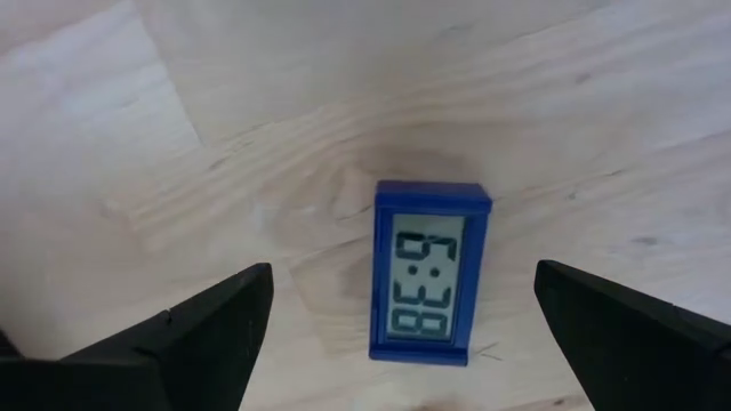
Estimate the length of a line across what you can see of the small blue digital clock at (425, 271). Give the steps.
True span: about 3.6 cm
Endpoints: (374, 269), (478, 275)
Span in the image = sqrt((478 - 374)^2 + (275 - 269)^2) = 104 px
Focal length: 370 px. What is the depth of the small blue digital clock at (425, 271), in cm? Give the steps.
Distance = focal length * true span / span in the image = 370 * 3.6 / 104 = 12.8 cm
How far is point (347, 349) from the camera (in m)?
0.15
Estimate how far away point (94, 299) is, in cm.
15.6
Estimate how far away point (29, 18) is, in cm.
11.7
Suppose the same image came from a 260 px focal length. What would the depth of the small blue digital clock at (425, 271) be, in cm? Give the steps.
Distance = focal length * true span / span in the image = 260 * 3.6 / 104 = 9.0 cm
